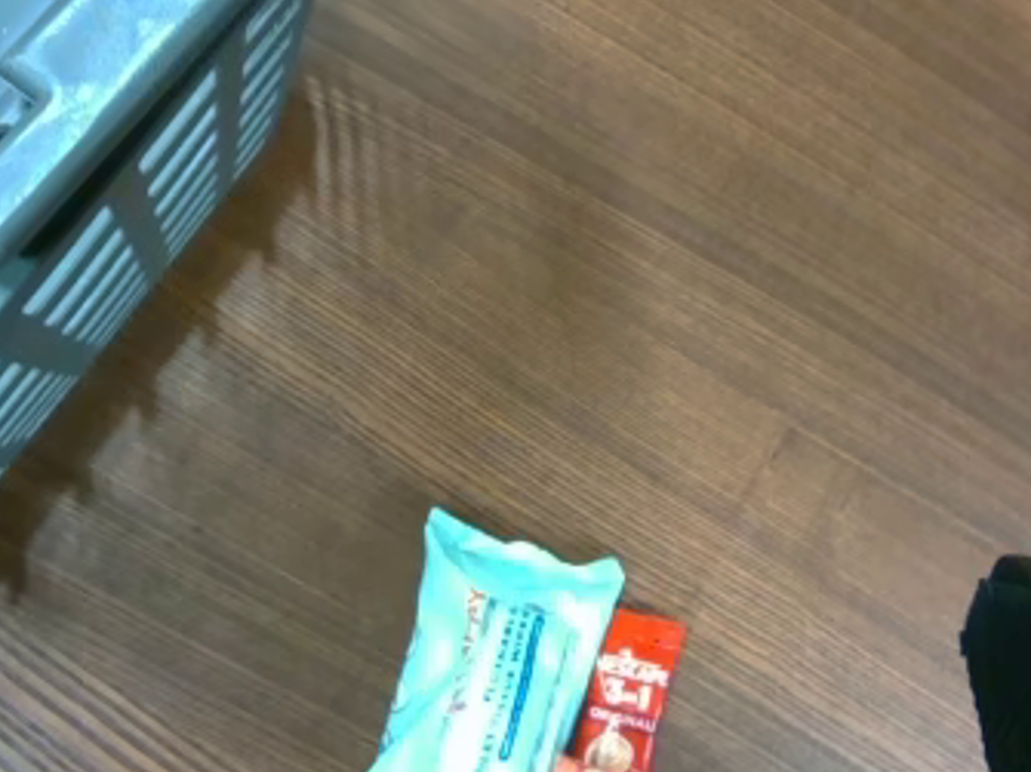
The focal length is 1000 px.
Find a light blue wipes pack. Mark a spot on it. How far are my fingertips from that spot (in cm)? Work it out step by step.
Where the fingertips would meet: at (469, 614), depth ≈ 9.5 cm
Light blue wipes pack: at (515, 610), depth ≈ 37.0 cm
Ahead = object depth - fingertip depth = 37.0 - 9.5 = 27.5 cm
Right of the fingertips ≈ 1.4 cm
Down from the fingertips ≈ 9.6 cm
Straight-line distance = sqrt(ahead^2 + right^2 + down^2) = sqrt(27.5^2 + 1.4^2 + 9.6^2) = 29.2 cm
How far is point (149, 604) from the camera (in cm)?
36.1
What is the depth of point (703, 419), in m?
0.412
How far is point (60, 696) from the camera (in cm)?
35.0
